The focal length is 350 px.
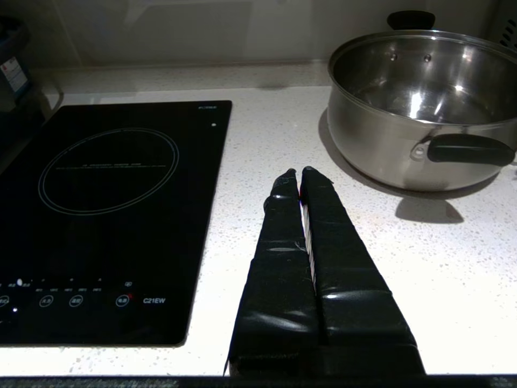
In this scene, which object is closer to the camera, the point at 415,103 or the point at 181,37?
the point at 415,103

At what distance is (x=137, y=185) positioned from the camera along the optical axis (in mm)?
448

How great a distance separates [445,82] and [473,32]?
14.8 centimetres

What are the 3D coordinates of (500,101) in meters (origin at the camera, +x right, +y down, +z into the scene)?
(0.313, -0.120, 0.429)

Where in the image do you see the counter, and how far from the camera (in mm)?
[467,269], 329 mm

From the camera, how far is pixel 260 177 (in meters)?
0.448

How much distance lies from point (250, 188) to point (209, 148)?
103 millimetres

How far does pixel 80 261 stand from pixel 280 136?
304mm

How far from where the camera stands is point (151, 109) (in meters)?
0.584

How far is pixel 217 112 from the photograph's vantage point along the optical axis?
566mm

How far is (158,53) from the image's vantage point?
61.3 centimetres

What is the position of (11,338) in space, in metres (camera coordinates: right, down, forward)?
(-0.219, 0.128, 0.314)

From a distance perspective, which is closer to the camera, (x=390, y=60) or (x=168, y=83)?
(x=390, y=60)

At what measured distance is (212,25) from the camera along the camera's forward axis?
1.876ft

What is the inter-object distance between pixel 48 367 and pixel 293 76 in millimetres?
533

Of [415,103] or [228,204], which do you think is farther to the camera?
[415,103]

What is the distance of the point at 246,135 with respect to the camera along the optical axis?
52.0 cm

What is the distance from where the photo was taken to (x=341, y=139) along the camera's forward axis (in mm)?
417
